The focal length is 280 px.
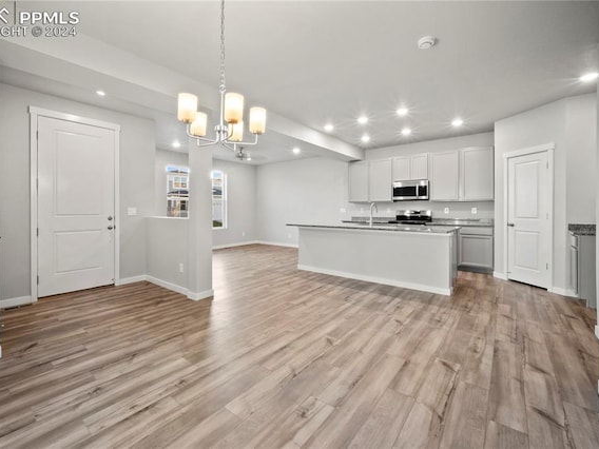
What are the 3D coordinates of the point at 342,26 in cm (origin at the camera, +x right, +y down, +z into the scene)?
(36, -172, 244)

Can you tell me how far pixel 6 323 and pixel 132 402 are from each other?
2390mm

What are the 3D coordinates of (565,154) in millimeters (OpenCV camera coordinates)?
(3752, -994, 4164)

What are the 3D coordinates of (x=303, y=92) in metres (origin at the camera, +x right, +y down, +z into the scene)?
(0.04, -1.79, 3.77)

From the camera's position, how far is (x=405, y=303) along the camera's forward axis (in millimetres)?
3703

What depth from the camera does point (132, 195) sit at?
4.57 m

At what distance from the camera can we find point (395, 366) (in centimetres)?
221

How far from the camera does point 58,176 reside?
3.76 metres

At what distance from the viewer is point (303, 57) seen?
9.56ft

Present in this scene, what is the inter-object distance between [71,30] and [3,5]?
1.33ft

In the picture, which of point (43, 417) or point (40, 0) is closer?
point (43, 417)

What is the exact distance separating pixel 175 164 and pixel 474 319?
720 cm

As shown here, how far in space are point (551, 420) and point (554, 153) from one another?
4.07m

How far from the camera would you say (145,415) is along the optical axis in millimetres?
1596

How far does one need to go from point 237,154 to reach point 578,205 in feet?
21.3

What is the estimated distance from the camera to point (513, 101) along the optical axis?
14.0 feet

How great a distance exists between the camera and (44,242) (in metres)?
3.66

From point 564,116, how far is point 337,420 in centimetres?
508

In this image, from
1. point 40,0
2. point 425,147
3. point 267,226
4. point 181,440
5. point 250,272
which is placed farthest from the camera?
point 267,226

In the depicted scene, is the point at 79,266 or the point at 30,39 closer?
the point at 30,39

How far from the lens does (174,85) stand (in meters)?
3.08

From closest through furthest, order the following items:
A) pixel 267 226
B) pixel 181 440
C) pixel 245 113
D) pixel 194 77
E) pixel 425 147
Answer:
pixel 181 440
pixel 194 77
pixel 245 113
pixel 425 147
pixel 267 226

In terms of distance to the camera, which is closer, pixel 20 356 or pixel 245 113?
pixel 20 356
